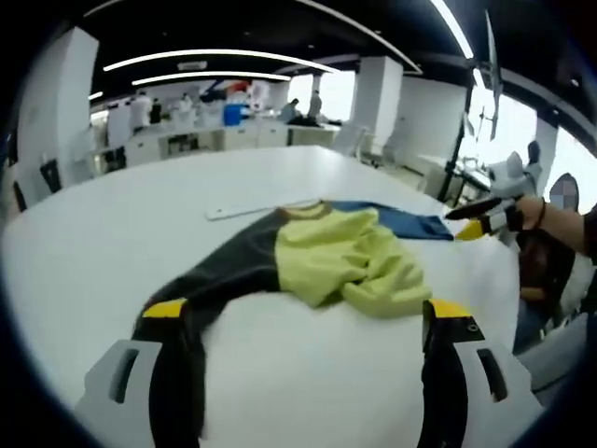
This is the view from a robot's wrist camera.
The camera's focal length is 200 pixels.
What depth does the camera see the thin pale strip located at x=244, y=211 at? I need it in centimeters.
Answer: Approximately 40.7 cm
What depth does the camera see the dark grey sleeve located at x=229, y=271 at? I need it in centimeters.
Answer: Approximately 25.8 cm
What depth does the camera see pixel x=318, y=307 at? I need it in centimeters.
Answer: Approximately 23.5 cm
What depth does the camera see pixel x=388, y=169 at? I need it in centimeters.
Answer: Approximately 382.2 cm
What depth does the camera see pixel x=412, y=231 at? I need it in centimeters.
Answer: Approximately 42.1 cm
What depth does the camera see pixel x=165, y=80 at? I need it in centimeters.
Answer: Approximately 373.2 cm
